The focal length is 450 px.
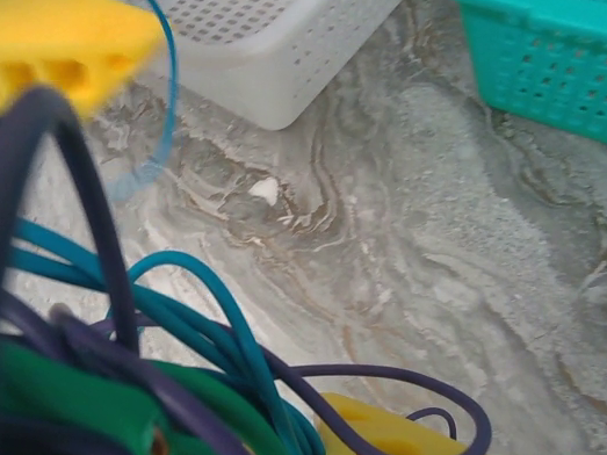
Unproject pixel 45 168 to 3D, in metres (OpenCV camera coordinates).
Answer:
(-0.200, -0.045, 0.347)

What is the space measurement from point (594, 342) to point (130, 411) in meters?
0.23

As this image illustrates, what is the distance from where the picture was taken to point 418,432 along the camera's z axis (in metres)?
0.07

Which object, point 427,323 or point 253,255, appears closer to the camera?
point 427,323

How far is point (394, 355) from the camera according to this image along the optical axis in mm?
233

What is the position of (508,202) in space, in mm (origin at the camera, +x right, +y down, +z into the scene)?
(117, -14, 261)

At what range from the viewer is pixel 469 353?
0.23 m

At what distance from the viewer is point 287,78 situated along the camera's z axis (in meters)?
0.27

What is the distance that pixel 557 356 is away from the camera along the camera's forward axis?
0.716 ft

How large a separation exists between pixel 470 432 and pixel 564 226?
0.12 metres

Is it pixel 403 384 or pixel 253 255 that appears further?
pixel 253 255

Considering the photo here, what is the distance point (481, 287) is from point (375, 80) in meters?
0.16

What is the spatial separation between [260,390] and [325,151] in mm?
240

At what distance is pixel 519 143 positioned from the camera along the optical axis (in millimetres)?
277

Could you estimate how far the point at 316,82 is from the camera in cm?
29.9

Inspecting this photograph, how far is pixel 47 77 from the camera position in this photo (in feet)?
0.41

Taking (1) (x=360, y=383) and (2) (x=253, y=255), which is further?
(2) (x=253, y=255)

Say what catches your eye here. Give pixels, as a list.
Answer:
- cables (190, 409)
